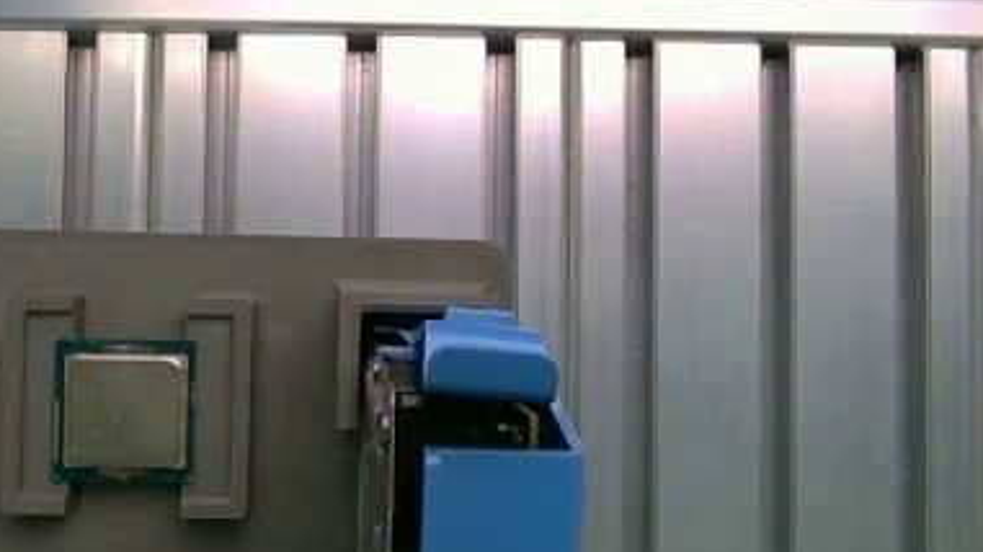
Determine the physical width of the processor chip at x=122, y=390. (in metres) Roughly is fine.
The processor chip at x=122, y=390: about 0.03 metres.
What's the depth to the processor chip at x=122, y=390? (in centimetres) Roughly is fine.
I'd estimate 26 centimetres.
